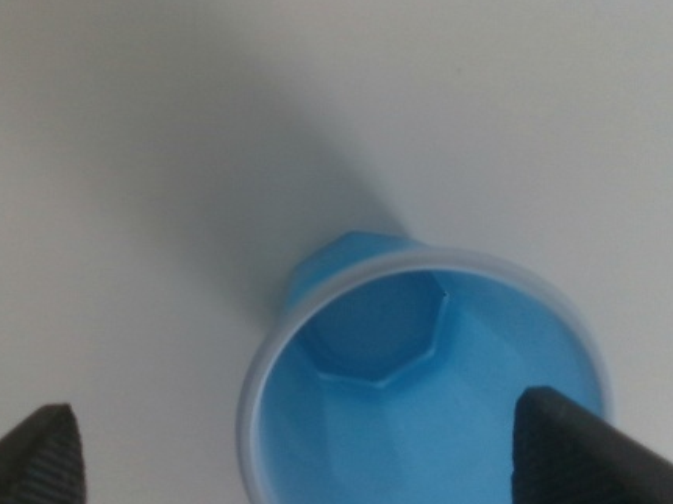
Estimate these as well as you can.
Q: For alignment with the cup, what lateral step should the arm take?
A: 1.6 inches to the right
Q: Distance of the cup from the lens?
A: approximately 8.4 inches
